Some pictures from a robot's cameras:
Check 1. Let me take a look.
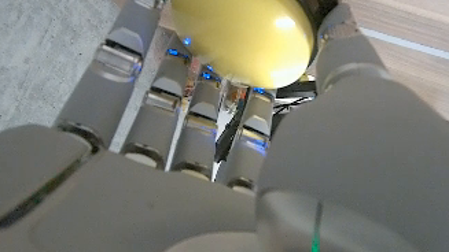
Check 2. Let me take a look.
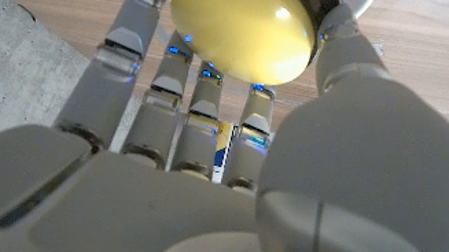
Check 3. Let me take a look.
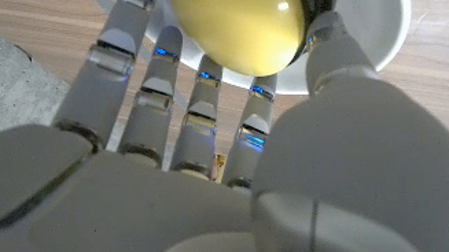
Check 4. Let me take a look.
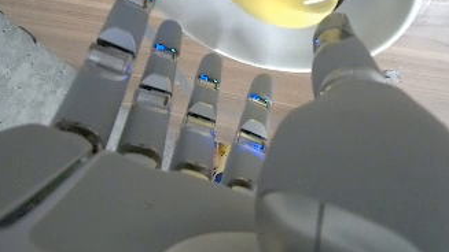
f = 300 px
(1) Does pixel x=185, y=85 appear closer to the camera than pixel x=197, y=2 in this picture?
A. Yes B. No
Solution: B. No
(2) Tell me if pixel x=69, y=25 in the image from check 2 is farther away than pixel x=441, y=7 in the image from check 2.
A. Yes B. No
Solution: A. Yes
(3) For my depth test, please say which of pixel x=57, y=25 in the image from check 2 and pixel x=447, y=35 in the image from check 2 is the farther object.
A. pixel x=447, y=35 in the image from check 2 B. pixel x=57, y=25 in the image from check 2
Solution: B. pixel x=57, y=25 in the image from check 2
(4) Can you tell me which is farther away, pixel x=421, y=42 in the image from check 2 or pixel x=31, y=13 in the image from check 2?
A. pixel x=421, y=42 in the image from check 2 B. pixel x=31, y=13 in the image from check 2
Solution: B. pixel x=31, y=13 in the image from check 2
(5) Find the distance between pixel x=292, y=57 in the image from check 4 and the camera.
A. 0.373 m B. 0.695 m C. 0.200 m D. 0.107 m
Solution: C. 0.200 m
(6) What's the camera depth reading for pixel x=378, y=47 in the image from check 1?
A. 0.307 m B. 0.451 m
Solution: B. 0.451 m
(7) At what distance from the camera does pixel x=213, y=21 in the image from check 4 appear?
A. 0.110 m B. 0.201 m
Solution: B. 0.201 m
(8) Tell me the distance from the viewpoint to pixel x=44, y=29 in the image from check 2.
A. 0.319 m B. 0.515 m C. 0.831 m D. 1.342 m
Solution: B. 0.515 m
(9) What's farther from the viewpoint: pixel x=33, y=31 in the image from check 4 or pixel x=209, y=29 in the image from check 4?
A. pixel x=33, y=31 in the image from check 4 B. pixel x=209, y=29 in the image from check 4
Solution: A. pixel x=33, y=31 in the image from check 4
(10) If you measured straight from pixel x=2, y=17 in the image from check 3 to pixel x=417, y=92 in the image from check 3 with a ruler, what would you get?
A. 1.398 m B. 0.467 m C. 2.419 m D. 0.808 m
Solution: B. 0.467 m
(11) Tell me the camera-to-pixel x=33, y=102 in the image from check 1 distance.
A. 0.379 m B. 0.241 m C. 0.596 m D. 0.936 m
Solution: C. 0.596 m
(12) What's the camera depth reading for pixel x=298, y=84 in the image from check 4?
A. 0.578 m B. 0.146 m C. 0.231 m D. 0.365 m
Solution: D. 0.365 m
